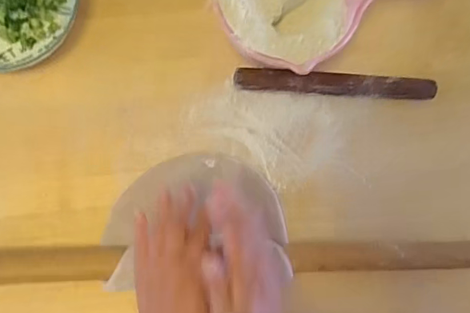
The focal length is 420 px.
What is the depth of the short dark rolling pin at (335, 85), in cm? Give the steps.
Opposite edges: (233, 78), (437, 90)
Physical span ≈ 25.1 cm
Apparent span = √((437 − 233)² + (90 − 78)²) = 204 px
Depth = focal length × physical span / apparent span = 420 × 25.1 / 204 = 51.7 cm
